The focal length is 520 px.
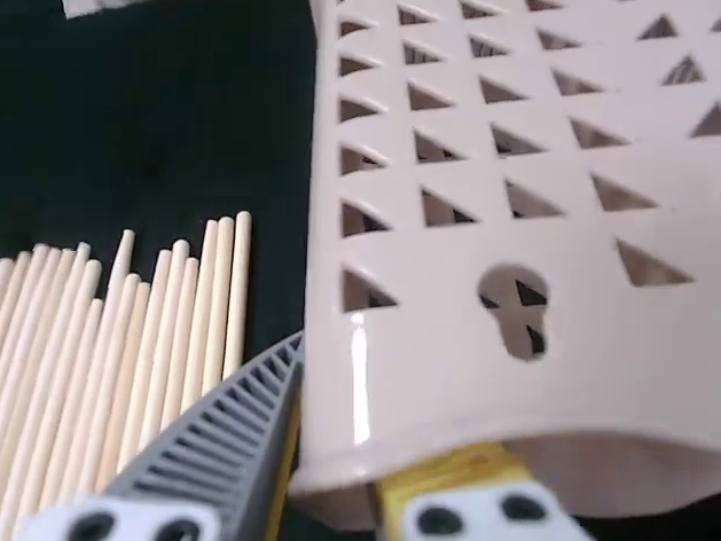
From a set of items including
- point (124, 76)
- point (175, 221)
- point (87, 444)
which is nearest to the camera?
point (87, 444)

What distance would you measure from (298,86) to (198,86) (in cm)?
4.7

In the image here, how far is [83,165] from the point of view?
21.9 centimetres

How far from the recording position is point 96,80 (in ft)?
0.813

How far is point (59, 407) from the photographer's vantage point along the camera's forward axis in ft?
0.536

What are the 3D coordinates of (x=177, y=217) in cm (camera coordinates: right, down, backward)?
(-7.0, -2.0, -19.6)

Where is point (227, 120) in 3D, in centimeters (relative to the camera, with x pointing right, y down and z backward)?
(-5.6, -6.3, -21.9)

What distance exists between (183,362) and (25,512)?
2.33 inches

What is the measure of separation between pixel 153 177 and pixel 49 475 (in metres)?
0.113

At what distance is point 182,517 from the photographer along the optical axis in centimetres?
7.1

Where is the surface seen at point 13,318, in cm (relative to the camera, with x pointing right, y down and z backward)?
(-12.2, 1.7, -18.2)

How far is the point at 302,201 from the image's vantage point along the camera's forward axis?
19.3 centimetres

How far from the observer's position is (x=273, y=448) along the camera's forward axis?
9.6 centimetres

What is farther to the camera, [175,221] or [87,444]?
[175,221]

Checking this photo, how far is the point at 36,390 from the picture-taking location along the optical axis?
167 mm

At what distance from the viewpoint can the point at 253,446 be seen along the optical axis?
0.093 m

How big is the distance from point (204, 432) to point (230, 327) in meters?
0.076

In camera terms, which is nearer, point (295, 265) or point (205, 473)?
point (205, 473)

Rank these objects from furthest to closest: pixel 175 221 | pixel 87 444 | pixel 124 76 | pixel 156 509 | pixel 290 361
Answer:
pixel 124 76
pixel 175 221
pixel 87 444
pixel 290 361
pixel 156 509

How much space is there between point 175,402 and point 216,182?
0.087 metres

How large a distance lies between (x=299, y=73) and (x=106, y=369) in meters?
0.146

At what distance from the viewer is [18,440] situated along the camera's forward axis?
0.523 ft
